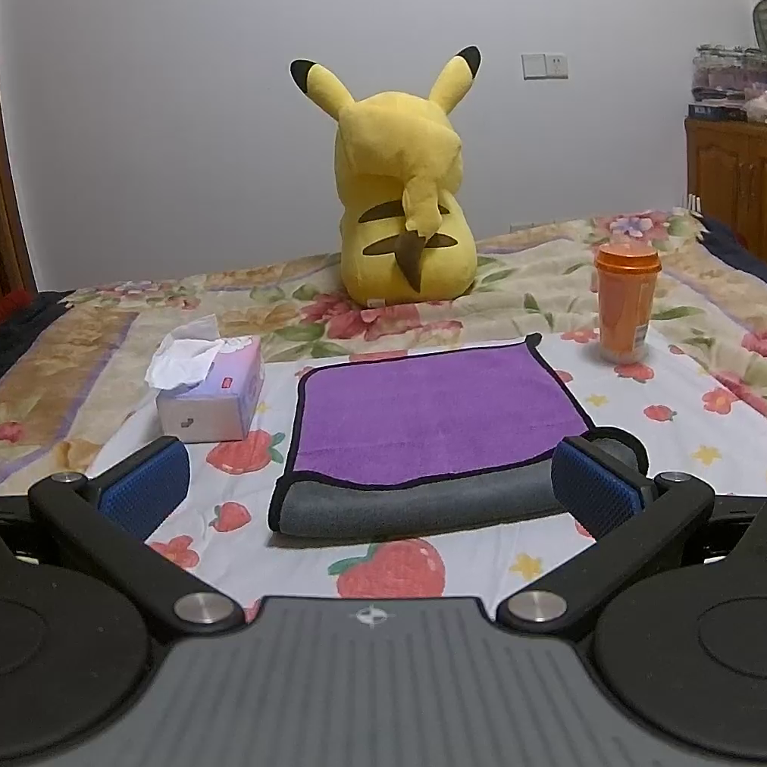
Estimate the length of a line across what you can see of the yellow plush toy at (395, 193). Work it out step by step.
Physical size ≈ 36.1 cm
Opposite edges: (388, 91), (404, 301)
Size in the image = √((404 - 388)² + (301 - 91)²) = 211 px
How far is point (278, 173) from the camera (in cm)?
187.9
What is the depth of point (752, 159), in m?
1.521
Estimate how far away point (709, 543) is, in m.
0.085
